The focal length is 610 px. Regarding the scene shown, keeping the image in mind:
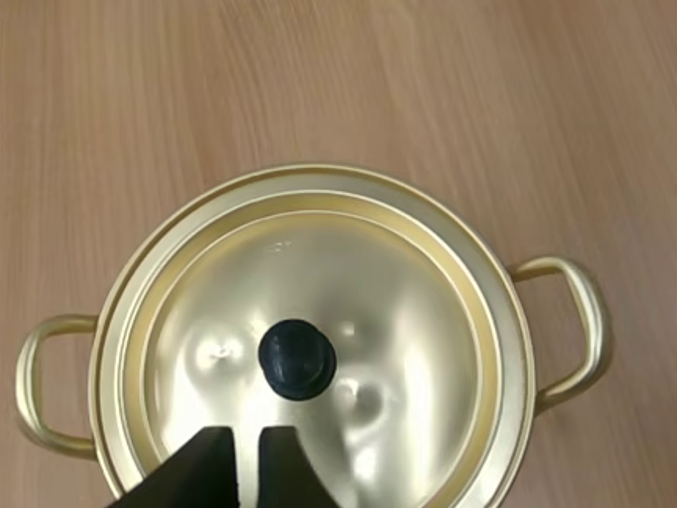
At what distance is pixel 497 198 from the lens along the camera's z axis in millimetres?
329

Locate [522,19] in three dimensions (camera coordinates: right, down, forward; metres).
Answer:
(0.107, -0.137, 0.368)

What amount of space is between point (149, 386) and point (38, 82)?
231 millimetres

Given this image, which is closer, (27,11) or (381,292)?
(381,292)

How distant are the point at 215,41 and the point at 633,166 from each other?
0.25 metres

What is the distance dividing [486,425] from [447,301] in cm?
5.0

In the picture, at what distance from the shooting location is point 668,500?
0.27 meters

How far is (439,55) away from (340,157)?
8.6 centimetres

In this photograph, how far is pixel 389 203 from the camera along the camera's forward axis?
0.26 meters

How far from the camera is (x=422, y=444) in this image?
0.745 ft

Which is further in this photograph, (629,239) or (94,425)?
(629,239)

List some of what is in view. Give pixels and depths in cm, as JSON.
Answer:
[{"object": "knob", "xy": [296, 359], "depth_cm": 20.9}, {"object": "lid", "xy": [406, 333], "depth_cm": 24.2}]

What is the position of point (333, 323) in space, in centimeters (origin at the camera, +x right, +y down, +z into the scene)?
(-0.2, 2.8, 24.5)

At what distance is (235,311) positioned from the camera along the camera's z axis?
0.25 meters

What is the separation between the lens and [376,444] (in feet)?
0.75

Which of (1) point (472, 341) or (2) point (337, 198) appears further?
(2) point (337, 198)

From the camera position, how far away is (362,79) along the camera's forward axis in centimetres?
36.0

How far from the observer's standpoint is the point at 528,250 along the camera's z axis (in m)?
0.32
